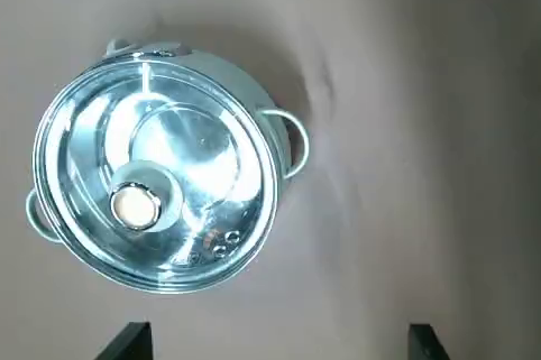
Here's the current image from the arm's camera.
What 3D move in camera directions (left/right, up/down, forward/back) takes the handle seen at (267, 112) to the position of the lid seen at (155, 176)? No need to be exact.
left by 0.10 meters, down by 0.07 meters, back by 0.05 meters
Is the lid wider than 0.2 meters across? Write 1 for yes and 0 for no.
1
